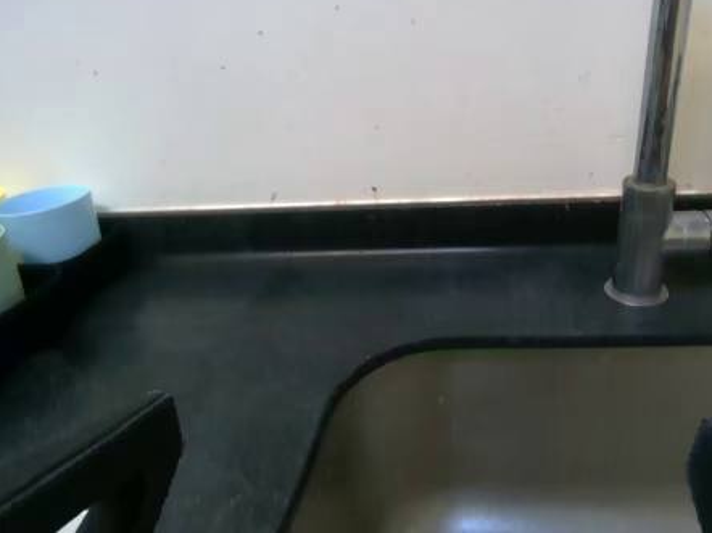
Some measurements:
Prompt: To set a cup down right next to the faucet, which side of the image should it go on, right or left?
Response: right

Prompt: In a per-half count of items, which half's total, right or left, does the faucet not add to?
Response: left

